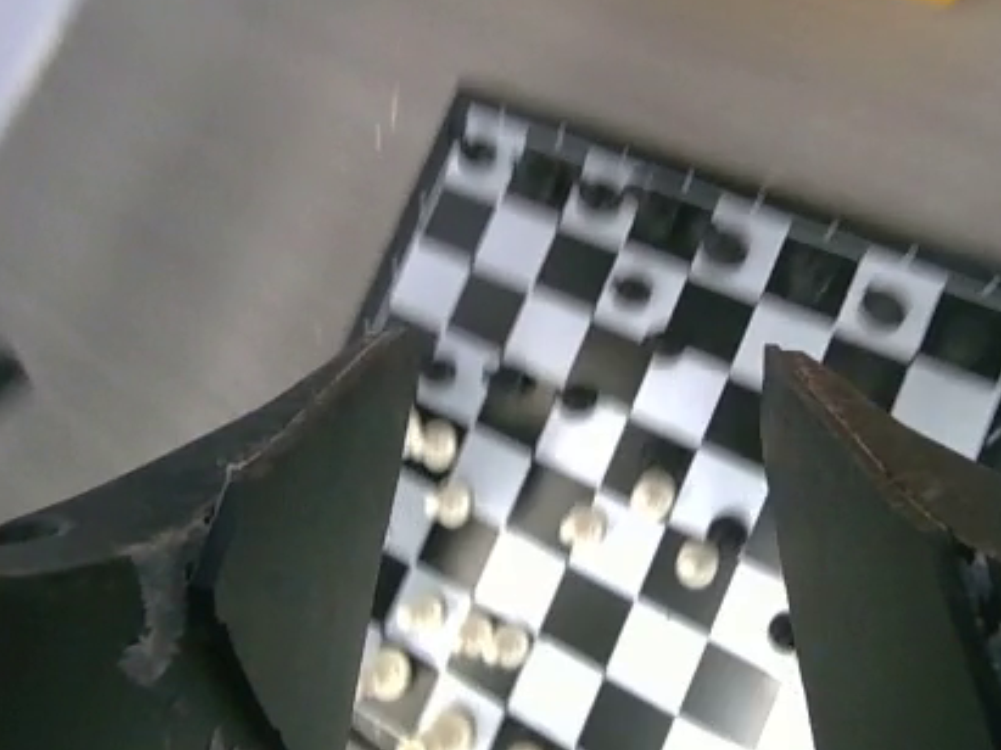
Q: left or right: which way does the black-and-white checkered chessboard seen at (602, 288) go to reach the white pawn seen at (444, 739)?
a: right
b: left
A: b: left
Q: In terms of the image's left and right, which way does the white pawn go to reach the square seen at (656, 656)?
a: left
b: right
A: b: right
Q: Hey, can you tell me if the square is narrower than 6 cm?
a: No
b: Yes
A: b: Yes
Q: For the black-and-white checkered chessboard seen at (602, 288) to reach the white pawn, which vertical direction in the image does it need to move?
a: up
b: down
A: b: down
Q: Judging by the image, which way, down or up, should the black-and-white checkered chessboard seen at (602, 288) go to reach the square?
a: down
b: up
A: a: down
